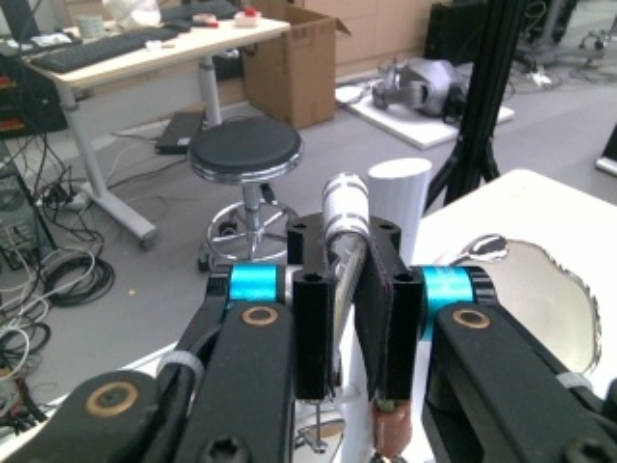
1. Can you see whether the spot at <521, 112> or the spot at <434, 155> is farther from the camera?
The spot at <521, 112>
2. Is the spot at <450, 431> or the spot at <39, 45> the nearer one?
The spot at <450, 431>
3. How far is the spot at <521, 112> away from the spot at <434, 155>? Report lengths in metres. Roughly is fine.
0.8 m
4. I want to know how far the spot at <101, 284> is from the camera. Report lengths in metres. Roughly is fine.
1.3 m
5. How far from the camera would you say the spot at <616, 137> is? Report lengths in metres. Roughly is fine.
1.8 m
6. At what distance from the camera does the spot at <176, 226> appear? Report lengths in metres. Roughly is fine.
1.6 m
